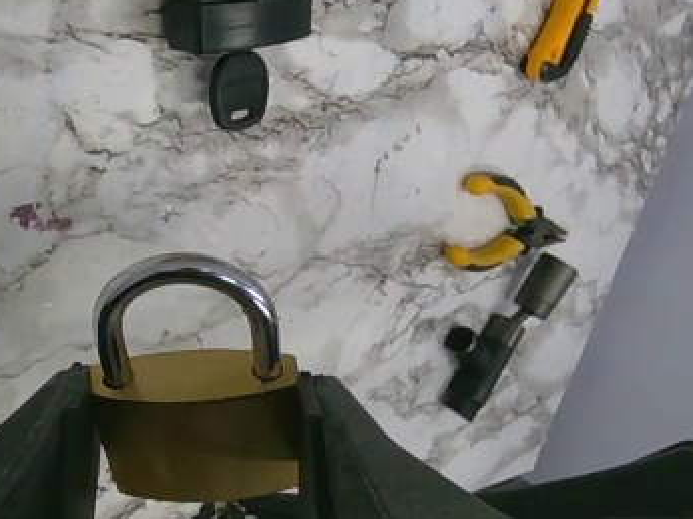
farther of the brass padlock at [199, 425] and the yellow utility knife at [561, 37]: The yellow utility knife
